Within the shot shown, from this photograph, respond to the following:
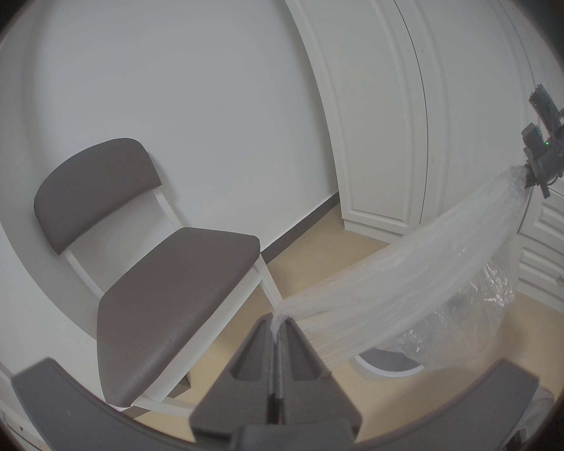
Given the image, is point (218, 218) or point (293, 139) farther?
point (293, 139)

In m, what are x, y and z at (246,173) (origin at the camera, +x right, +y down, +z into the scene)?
(-0.152, -0.225, 0.691)

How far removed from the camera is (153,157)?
439 millimetres

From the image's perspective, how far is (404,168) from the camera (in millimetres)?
514

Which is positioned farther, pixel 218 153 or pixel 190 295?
pixel 218 153

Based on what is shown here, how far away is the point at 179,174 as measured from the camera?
0.513 meters

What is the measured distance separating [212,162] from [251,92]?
36.7 cm

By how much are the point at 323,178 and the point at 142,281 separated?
1.048 meters

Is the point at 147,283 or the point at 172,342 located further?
the point at 147,283

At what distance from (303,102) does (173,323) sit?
1.055 meters

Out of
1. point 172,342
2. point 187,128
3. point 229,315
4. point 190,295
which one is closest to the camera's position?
point 172,342

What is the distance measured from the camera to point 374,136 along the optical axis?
532 mm

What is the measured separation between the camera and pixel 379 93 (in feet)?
1.391

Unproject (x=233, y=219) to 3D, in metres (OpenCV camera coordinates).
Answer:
(-0.210, -0.027, 0.705)

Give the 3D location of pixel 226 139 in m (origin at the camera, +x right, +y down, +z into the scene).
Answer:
(-0.217, -0.346, 0.594)

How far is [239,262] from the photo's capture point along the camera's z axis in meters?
0.272

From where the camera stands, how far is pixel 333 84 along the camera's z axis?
0.511 meters

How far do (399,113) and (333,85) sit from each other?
275 mm

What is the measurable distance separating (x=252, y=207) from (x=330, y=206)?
0.627 m

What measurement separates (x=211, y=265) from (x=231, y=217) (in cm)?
44.5

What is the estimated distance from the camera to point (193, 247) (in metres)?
0.349

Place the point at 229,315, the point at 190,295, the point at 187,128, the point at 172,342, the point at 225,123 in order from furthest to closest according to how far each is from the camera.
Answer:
the point at 225,123
the point at 187,128
the point at 229,315
the point at 190,295
the point at 172,342

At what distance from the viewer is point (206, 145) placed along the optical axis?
54.9 cm
